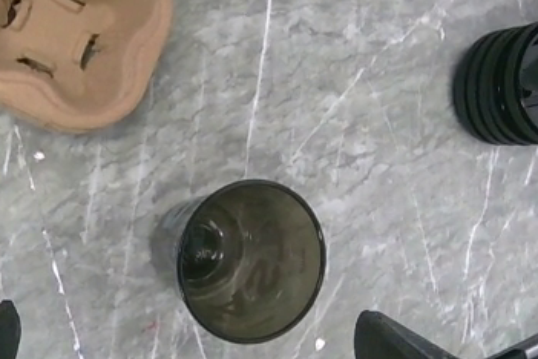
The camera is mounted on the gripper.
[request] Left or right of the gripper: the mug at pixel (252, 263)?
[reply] right
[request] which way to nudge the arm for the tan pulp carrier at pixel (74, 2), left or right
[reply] left
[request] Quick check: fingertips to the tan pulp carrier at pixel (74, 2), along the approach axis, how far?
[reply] around 24.0 centimetres
